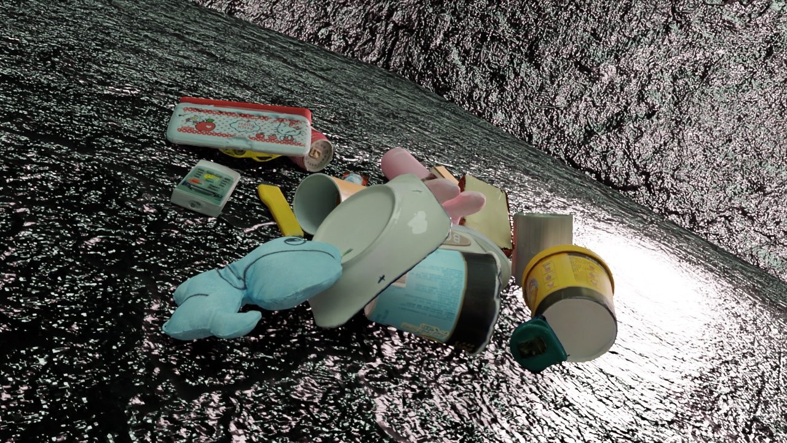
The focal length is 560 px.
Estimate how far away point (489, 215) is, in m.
0.835
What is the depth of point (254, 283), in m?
0.457
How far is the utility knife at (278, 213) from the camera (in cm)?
72.2
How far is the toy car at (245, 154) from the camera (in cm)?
87.6
